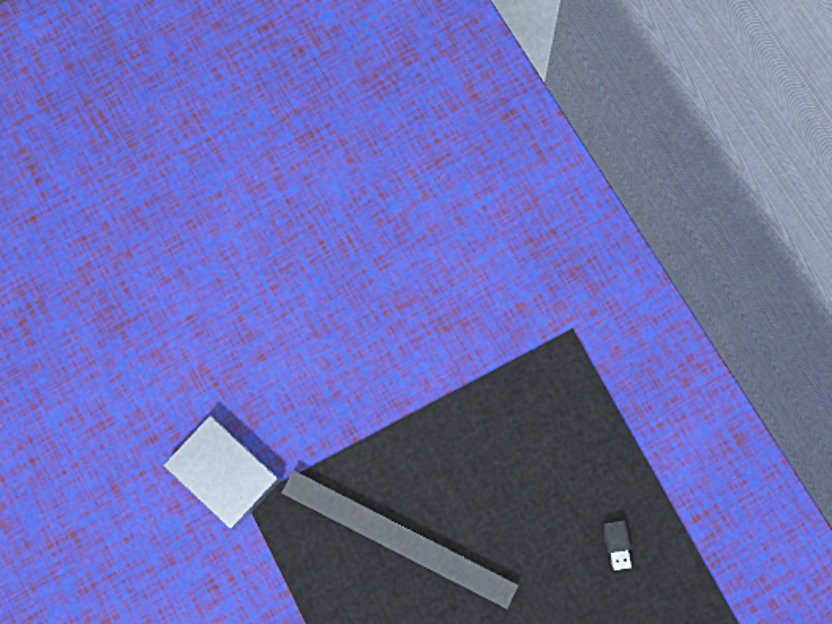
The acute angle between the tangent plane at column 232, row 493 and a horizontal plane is 0°.
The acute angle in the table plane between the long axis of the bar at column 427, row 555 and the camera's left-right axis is 27°.
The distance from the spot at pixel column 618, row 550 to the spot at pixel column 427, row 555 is 13.0 cm.
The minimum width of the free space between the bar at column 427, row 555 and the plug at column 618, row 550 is 6.5 cm.
